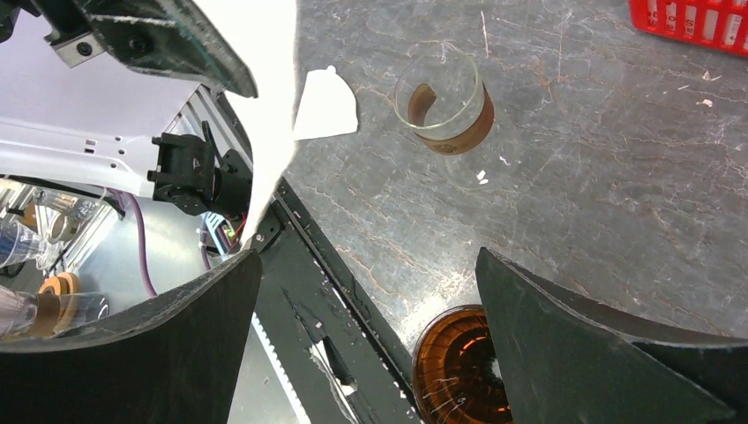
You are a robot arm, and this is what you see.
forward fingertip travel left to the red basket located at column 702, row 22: 8.8 inches
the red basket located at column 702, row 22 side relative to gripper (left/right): right
